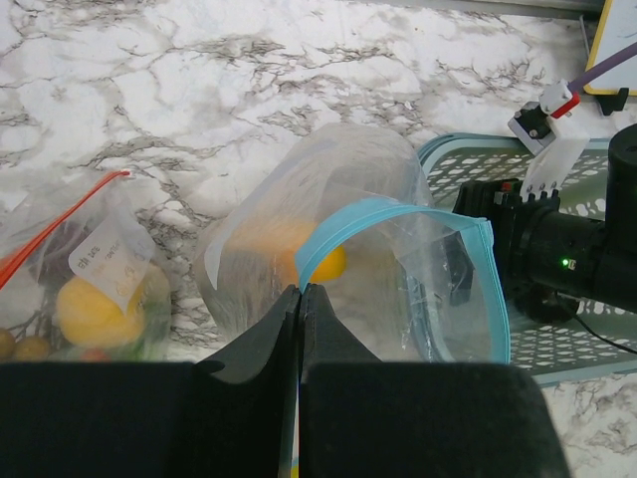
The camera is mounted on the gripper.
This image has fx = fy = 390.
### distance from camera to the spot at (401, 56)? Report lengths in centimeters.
About 50.5 cm

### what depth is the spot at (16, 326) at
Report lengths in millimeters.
About 268 mm

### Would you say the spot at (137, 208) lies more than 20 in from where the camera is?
No

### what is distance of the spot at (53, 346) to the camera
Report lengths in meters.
About 0.278 m

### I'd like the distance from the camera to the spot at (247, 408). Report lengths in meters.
About 0.048 m

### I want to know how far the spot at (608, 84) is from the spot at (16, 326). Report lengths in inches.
About 28.3 in

